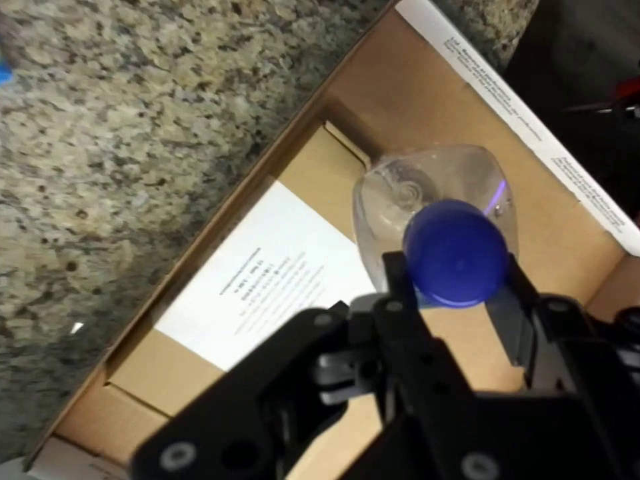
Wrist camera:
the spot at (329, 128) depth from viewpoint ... 336 mm.
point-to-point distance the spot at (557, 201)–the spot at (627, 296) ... 107 mm.
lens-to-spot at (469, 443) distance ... 72 mm.
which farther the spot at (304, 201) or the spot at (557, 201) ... The spot at (557, 201).
